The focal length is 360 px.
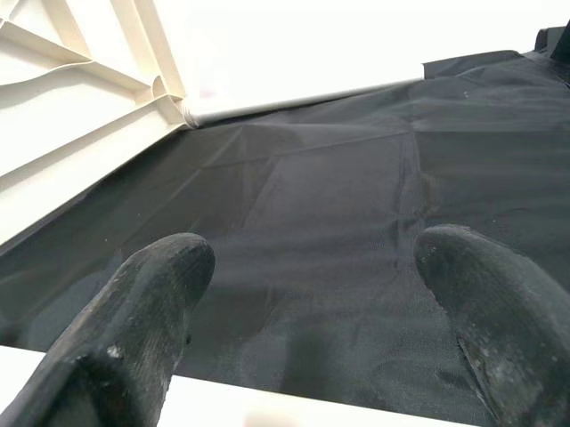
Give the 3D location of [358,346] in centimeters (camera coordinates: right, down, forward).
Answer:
(2.8, 5.3, 14.0)

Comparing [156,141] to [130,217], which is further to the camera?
[156,141]

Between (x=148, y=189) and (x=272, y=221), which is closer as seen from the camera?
(x=272, y=221)

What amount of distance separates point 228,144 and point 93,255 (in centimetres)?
19.8

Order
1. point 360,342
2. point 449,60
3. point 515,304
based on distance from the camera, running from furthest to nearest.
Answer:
point 449,60
point 360,342
point 515,304

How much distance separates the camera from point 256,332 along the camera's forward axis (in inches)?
6.14

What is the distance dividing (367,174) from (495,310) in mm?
195

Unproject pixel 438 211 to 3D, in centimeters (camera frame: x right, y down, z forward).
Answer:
(8.3, 0.1, 19.6)

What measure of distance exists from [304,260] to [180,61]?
513 millimetres

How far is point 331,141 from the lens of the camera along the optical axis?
1.107 ft

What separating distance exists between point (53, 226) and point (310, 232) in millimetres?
241

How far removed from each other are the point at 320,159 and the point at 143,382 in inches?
10.16

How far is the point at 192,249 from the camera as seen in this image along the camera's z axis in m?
0.088

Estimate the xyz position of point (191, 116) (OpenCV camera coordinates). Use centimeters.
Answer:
(-14.7, -14.6, 56.2)

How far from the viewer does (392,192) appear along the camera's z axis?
22.7 centimetres

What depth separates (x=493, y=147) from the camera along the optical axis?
250mm

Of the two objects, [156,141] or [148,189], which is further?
[156,141]

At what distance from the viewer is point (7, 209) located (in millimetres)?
316

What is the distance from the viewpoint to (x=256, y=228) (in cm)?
22.8

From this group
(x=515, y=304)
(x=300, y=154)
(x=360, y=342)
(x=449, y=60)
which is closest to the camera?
(x=515, y=304)

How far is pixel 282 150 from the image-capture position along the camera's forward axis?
0.346 meters

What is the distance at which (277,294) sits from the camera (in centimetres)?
17.2

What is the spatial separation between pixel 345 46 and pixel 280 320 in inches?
18.76
